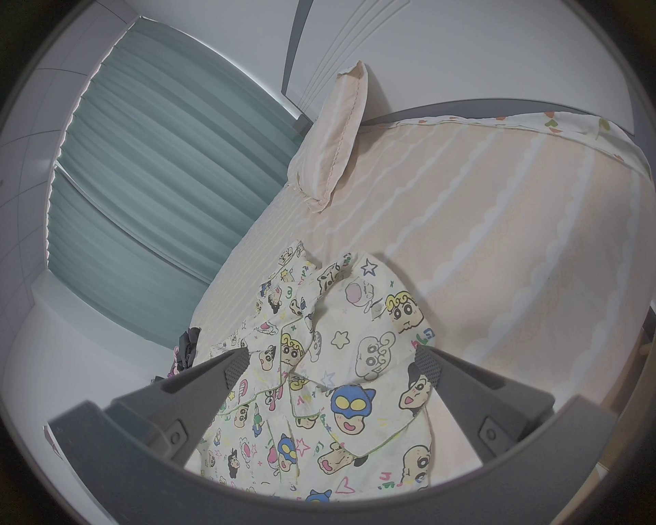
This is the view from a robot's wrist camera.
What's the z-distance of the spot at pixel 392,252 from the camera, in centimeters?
Close to 22.4 cm.
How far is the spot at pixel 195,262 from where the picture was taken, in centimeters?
Depth: 150.5 cm.
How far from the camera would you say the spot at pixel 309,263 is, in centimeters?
Approximately 30.6 cm.
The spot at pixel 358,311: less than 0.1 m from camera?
No.
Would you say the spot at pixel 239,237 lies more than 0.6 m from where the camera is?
Yes.
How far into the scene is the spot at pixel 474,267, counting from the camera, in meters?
0.141 m.
